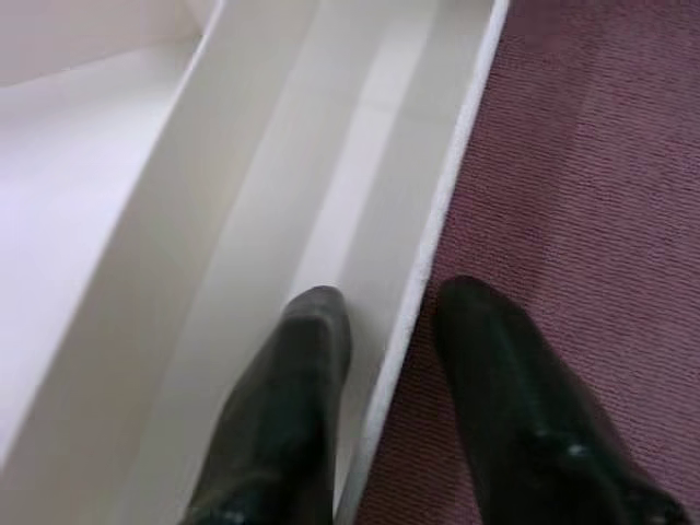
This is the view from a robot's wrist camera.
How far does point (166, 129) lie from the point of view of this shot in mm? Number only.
101
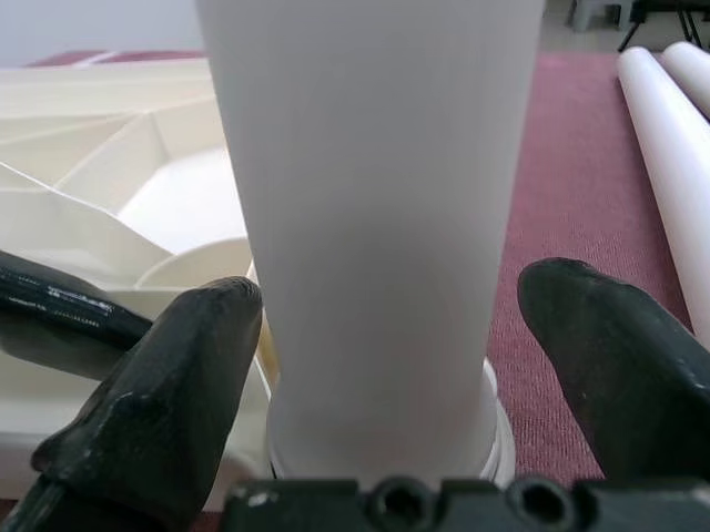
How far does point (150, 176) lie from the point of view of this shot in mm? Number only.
281
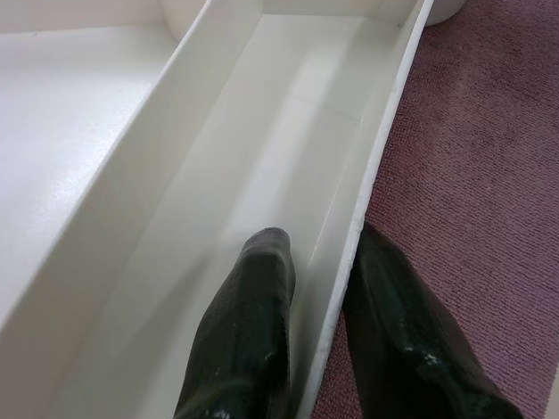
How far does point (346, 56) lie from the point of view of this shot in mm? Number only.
155
